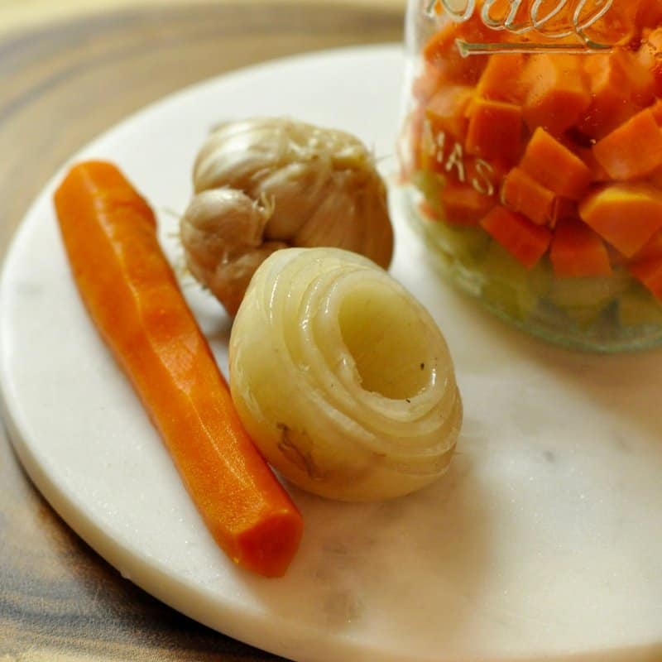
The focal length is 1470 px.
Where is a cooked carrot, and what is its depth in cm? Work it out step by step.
Position in the image: (170, 366)
Endpoints: (74, 168), (276, 575)
Apparent span = sqrt((276 - 74)^2 + (575 - 168)^2) = 454 px
Actual span: about 11.7 cm
Depth = focal length * actual span / apparent span = 1470 * 11.7 / 454 = 37.9 cm
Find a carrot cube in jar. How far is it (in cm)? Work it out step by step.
Position in the image: (495, 131)
Endpoints: (483, 98), (505, 162)
Apparent span = sqrt((505 - 483)^2 + (162 - 98)^2) = 68 px
Actual span: about 1.7 cm
Depth = focal length * actual span / apparent span = 1470 * 1.7 / 68 = 36.8 cm
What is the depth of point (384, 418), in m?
0.34
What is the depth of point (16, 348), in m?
0.39
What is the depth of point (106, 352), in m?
0.39
